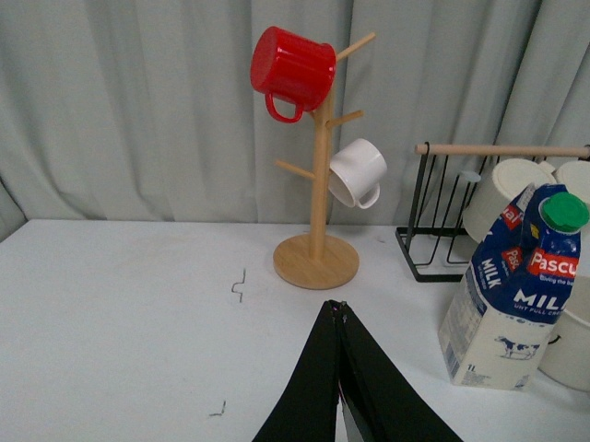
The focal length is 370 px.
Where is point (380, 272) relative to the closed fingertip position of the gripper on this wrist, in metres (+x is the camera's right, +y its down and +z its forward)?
(0.114, 0.044, 0.431)

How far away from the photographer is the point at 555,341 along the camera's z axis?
360mm

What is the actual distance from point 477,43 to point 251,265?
1.392 ft

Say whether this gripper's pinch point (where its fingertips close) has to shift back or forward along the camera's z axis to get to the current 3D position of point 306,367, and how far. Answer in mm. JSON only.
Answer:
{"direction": "back", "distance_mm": 29}

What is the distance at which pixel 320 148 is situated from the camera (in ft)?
1.45

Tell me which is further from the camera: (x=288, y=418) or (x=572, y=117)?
(x=572, y=117)

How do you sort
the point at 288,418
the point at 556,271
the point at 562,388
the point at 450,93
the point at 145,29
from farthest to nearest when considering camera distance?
the point at 450,93
the point at 145,29
the point at 562,388
the point at 556,271
the point at 288,418

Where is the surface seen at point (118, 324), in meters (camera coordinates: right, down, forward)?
(-0.211, 0.117, 0.437)

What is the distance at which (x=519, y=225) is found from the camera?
1.074 feet

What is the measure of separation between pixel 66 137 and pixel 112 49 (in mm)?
159

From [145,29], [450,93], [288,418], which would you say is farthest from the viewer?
[450,93]

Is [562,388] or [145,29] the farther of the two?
[145,29]

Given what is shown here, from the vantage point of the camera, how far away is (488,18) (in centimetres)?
44.6

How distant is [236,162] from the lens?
0.56 m

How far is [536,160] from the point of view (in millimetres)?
508

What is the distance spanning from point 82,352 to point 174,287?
0.13m

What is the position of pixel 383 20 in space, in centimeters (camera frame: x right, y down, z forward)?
(10.7, -24.7, 43.8)

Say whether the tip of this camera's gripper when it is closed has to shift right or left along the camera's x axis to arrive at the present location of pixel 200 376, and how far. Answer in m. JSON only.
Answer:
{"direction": "left", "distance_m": 0.106}

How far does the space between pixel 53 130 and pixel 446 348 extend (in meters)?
0.60

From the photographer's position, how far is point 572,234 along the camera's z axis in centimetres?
27.1

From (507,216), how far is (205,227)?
0.46 m

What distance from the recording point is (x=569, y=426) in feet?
1.10

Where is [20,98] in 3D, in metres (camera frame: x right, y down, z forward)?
(-0.378, -0.178, 0.503)

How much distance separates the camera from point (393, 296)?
0.49 metres

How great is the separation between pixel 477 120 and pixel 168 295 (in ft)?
1.61

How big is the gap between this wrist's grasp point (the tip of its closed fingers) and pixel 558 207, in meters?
0.26

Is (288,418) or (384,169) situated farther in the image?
(384,169)
